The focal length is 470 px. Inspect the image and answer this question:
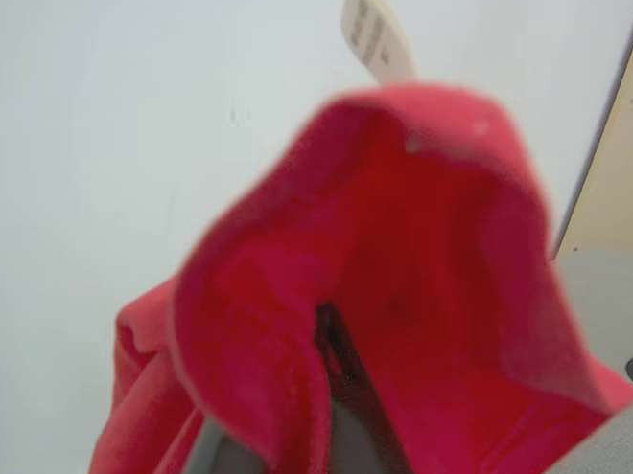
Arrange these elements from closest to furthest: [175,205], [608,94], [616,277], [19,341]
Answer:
[19,341]
[175,205]
[616,277]
[608,94]

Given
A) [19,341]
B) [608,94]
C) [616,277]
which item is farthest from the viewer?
[608,94]

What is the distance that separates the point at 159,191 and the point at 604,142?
138.4 centimetres

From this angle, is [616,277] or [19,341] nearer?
[19,341]

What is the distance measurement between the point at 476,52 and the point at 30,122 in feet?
2.707

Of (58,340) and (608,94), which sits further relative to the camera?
(608,94)

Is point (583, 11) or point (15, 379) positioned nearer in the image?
point (15, 379)

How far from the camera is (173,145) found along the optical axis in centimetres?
58.7

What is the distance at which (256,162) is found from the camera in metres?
0.688

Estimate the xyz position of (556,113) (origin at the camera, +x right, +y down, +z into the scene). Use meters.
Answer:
(0.642, -0.329, 1.316)

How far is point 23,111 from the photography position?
46.0cm

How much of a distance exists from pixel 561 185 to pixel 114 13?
1385 mm

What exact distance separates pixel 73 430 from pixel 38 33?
502 millimetres

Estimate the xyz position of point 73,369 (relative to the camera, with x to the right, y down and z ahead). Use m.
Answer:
(-0.320, 0.174, 0.582)

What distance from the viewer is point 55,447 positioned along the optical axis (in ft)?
1.956

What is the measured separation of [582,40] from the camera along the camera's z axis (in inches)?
49.94

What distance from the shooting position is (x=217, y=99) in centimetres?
61.3

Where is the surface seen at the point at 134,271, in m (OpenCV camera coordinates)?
(-0.240, 0.046, 0.603)

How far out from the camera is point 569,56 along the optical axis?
125.5 cm

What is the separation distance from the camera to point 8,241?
1.588ft

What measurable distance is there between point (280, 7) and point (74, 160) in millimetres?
331

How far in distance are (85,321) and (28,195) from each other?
178 mm

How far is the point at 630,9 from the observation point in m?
1.390
